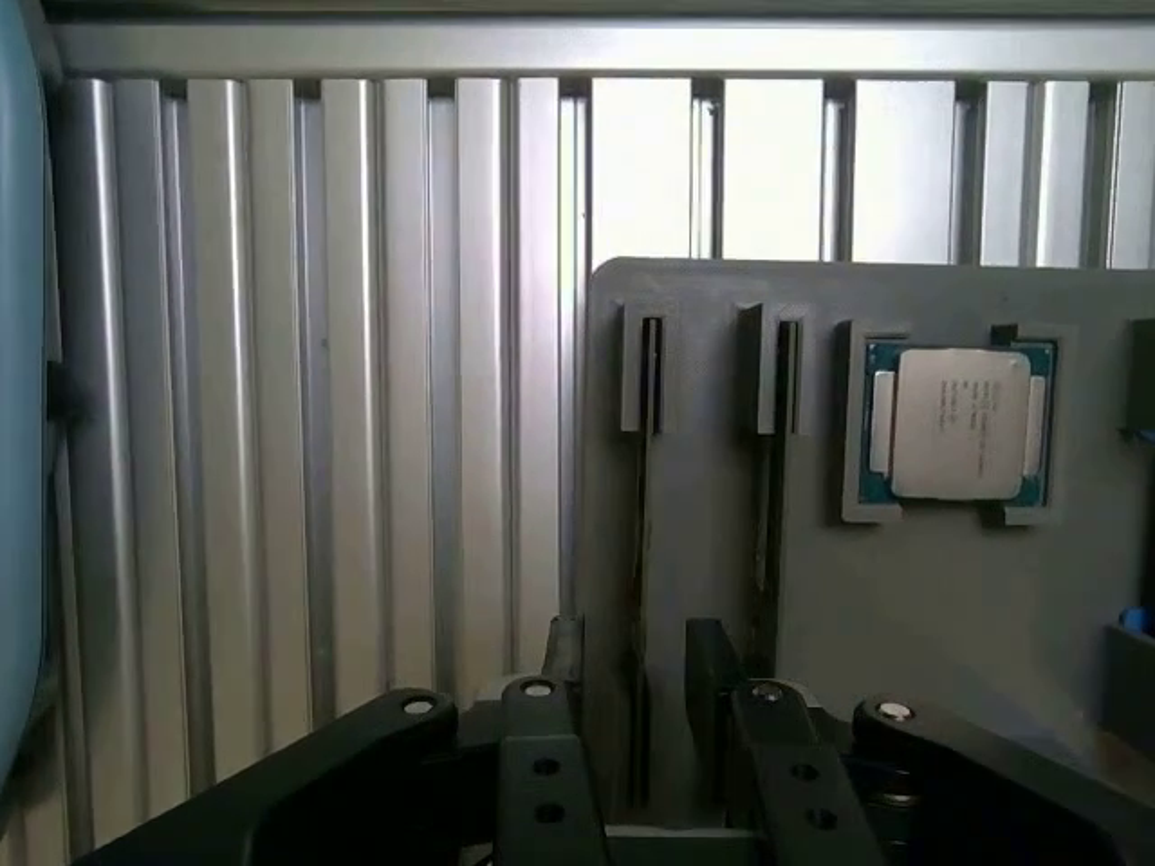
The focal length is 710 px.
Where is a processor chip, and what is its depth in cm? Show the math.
Location: (960, 423)
Opposite edges: (960, 349), (960, 498)
Apparent size = 498 - 349 = 149 px
True size ≈ 4.2 cm
Distance from the camera = focal length · true size / apparent size = 710 · 4.2 / 149 = 20.0 cm
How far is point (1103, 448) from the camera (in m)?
0.21
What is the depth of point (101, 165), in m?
0.21
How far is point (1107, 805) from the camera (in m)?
0.08
